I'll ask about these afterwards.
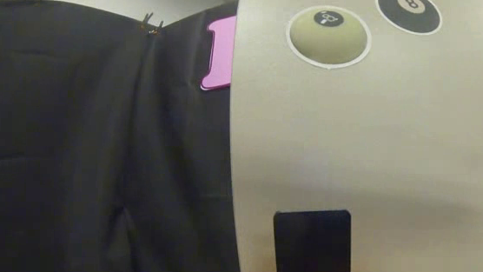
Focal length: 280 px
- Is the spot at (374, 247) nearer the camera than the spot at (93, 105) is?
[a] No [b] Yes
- b
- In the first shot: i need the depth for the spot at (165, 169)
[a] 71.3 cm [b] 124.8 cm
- a
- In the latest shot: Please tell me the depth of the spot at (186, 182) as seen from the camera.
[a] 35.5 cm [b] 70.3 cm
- b
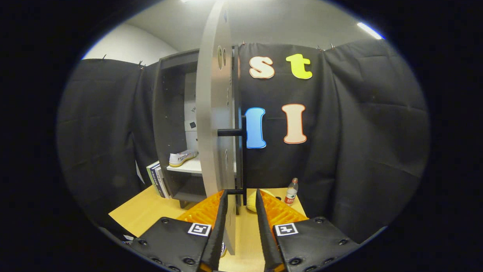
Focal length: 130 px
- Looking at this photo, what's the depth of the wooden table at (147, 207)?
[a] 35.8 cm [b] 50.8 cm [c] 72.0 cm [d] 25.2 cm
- b
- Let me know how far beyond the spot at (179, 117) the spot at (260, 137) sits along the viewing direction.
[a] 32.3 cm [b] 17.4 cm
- b
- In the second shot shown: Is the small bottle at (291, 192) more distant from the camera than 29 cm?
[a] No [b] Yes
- b
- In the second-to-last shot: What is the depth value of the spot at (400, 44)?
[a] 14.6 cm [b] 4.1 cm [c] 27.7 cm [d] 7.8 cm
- a
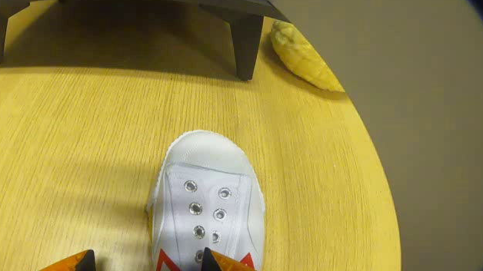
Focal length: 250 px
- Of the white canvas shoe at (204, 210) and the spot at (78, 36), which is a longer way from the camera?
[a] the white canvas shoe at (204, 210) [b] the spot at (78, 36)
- b
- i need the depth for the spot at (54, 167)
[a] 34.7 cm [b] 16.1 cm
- b
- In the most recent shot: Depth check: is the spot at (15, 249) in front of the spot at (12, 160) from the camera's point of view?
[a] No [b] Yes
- b
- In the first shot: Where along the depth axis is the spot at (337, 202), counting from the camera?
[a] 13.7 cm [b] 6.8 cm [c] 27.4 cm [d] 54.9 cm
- a
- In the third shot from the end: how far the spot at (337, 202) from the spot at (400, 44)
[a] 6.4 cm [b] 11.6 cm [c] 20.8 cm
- b
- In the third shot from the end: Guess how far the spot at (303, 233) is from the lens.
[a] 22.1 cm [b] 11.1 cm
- b
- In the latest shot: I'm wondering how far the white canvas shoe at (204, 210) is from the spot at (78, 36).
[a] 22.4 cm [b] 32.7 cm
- b
